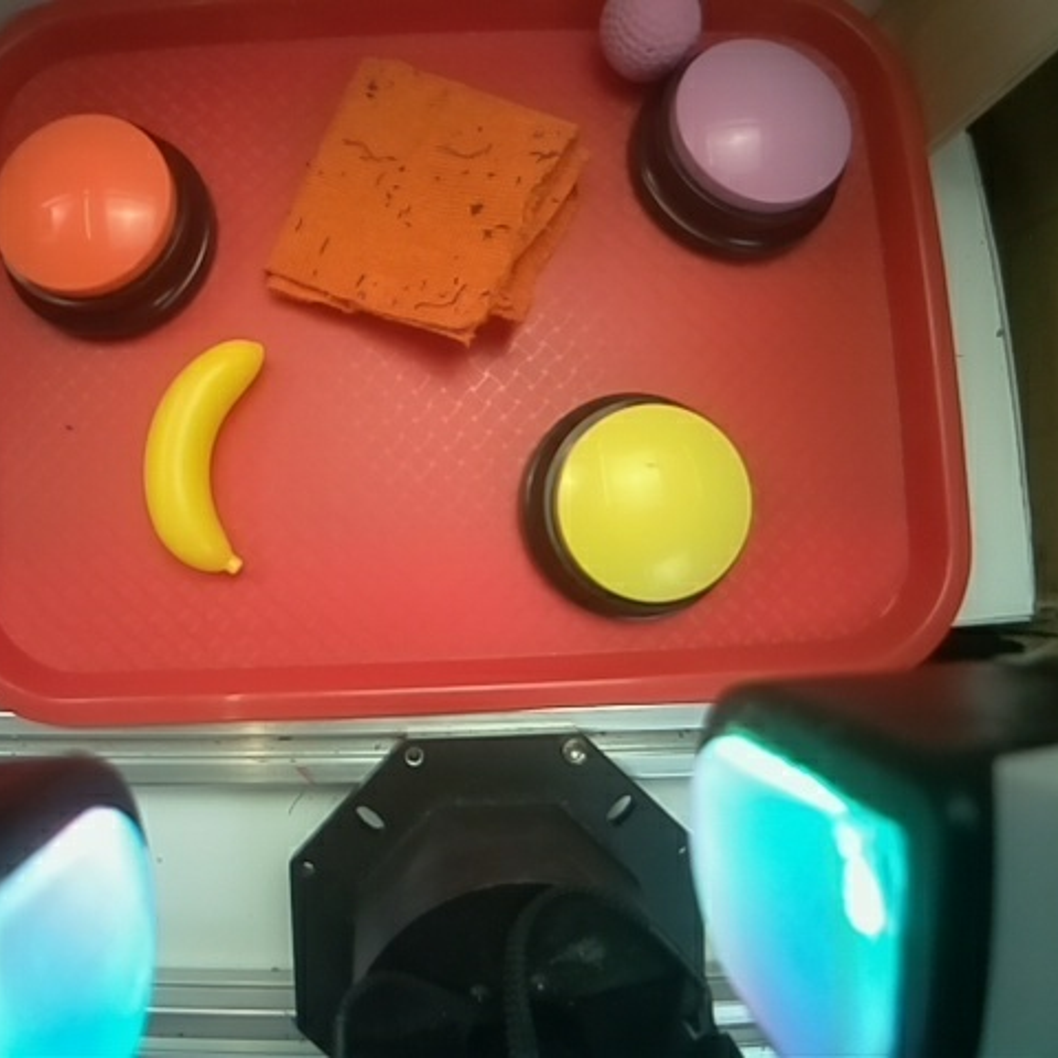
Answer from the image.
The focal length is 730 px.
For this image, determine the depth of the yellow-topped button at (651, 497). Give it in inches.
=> 10.2 in or so.
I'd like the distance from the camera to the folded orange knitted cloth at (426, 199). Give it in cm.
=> It's about 27.2 cm away.
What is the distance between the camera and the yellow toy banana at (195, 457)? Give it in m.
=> 0.271 m, roughly.
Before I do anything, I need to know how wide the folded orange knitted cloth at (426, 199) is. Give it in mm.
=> Best guess: 101 mm.
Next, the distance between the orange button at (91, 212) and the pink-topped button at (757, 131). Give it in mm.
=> About 253 mm apart.
